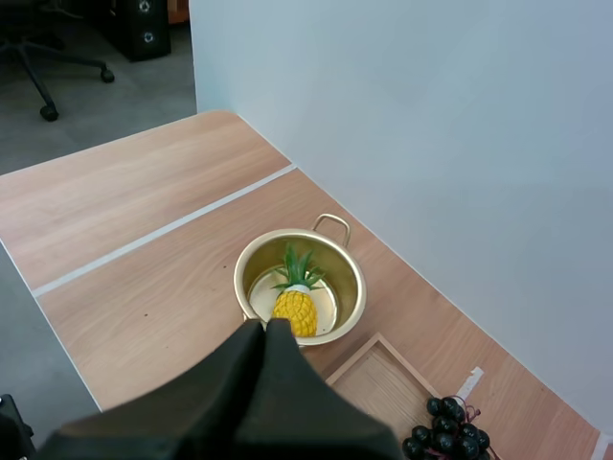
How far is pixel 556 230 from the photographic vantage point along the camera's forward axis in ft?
1.340

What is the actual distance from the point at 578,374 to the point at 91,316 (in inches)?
24.29

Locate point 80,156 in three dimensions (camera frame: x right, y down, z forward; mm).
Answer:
(-378, -128, 610)

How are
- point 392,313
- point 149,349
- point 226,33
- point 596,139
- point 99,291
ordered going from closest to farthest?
1. point 596,139
2. point 149,349
3. point 99,291
4. point 392,313
5. point 226,33

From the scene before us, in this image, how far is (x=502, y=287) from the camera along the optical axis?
0.494m

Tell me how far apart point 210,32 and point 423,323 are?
64.2 centimetres

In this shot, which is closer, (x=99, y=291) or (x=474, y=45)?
(x=474, y=45)

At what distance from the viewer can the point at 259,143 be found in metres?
0.719

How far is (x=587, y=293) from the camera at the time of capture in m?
0.415

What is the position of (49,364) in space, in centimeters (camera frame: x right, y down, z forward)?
(-76.2, 38.5, 107.9)

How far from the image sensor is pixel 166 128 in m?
0.692

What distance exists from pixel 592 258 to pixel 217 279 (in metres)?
0.450

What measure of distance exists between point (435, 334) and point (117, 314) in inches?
16.86

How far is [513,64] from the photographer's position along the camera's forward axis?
36.3 cm

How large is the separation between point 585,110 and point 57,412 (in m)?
1.304

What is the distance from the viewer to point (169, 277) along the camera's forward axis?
1.660 feet

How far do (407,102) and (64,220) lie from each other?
0.502m

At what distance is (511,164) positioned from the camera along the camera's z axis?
16.15 inches

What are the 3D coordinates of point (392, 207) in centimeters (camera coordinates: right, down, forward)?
(12.8, -4.0, 57.2)

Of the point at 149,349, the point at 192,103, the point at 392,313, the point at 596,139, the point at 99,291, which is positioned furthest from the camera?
the point at 192,103

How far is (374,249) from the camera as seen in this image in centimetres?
60.9

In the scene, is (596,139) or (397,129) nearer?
(596,139)

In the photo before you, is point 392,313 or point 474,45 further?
point 392,313
